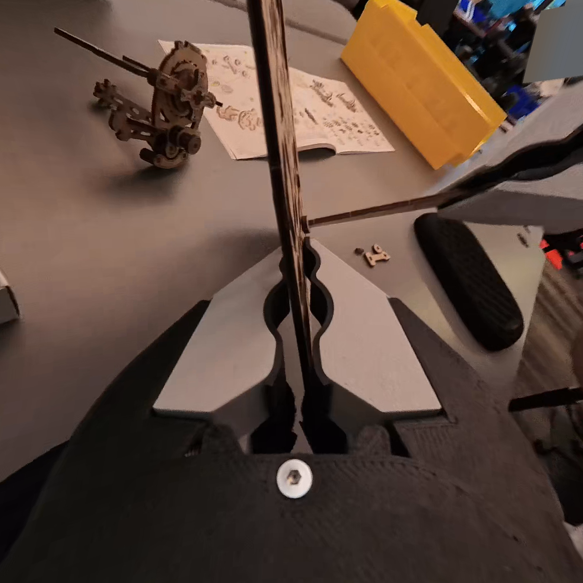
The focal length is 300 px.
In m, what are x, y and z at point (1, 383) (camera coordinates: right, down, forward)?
(-0.115, 0.036, 0.128)

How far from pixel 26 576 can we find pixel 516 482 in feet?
0.26

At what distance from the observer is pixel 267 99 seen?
57 mm

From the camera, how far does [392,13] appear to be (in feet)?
1.36

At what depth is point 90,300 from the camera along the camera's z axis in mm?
155

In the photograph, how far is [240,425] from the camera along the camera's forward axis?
72mm

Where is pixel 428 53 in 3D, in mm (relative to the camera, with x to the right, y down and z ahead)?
(204, -355, 412)

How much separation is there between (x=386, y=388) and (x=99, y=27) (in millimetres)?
339

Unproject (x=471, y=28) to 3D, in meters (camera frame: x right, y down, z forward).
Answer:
(2.200, -3.219, 3.346)

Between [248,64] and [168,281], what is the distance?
266 mm

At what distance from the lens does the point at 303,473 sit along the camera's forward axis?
0.178 feet

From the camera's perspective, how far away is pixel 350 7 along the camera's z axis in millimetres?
3509

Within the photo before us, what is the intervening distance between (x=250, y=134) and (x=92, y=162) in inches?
5.36

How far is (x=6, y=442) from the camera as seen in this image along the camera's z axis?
12.3 cm

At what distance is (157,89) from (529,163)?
19.4 centimetres

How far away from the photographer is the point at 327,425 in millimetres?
187

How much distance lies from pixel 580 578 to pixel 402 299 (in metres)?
0.26

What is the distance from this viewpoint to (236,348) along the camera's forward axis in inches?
3.19
